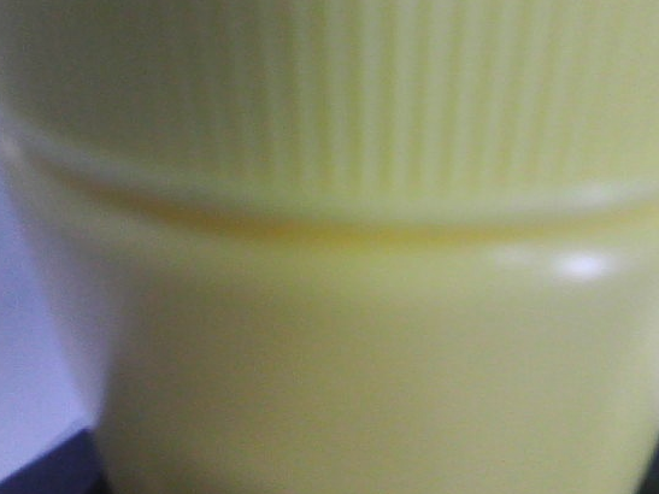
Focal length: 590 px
Need depth of the point at (248, 382) from the camera. Roughly is fine. Tell me briefly. Around 75 millimetres.
How much distance separates the camera from the point at (441, 207)? Roughly is fine. Tell me briefly. Looks like 80 millimetres.
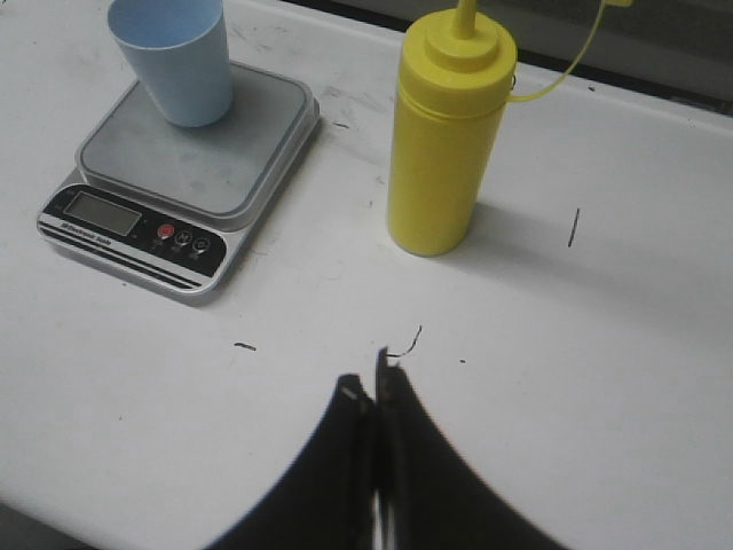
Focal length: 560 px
Need depth of the point at (412, 423) from the camera. Roughly is fine. Tell me briefly. Around 90 millimetres.
How much distance separates the camera from the point at (313, 165)? Roughly is fine. Tell me briefly. Looks like 463 millimetres.
